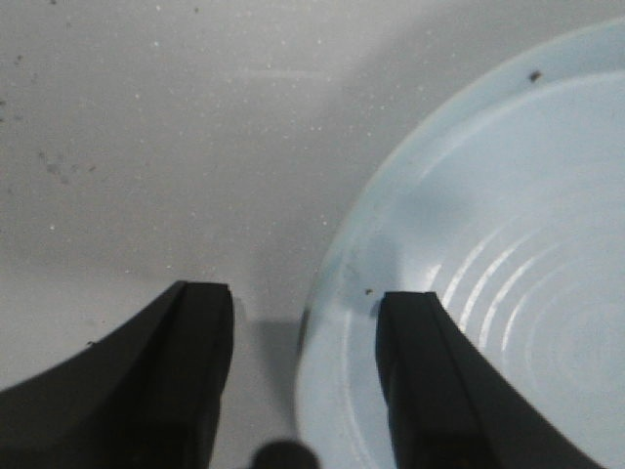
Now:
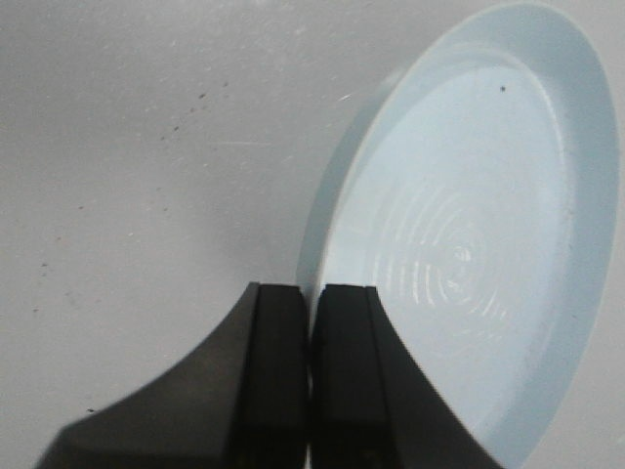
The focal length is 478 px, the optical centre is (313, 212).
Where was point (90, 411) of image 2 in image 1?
[82, 347]
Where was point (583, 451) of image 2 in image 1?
out of view
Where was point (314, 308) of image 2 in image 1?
on the gripper
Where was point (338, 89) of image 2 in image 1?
out of view
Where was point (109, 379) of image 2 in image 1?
[111, 299]
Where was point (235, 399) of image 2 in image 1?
on the gripper
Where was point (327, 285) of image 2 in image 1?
on the gripper
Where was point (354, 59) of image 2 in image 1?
out of view
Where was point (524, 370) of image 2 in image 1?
out of view
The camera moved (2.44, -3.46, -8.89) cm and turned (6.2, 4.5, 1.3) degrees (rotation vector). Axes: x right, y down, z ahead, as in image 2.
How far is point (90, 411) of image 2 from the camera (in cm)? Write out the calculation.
In image 1: (82, 347)
Lens distortion: small
Corrected for the turn = (82, 347) rotated by (-6.2, -4.5, -1.3) degrees = (27, 418)
Disparity in x = 27 - 90 = -63 px
Pixels from centre = 27 - 313 = -286 px
Depth = (focal length * move right - pixels from centre * move ahead) / disparity = (478 * 2.44 - (-286) * (-8.89)) / (-63) = (1166.32 - 2542.54) / (-63) = -1376.22 / (-63) = 21.8 cm
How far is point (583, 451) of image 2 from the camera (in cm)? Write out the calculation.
In image 1: out of view, so can't triangulate
Depth ~ 25.8 cm
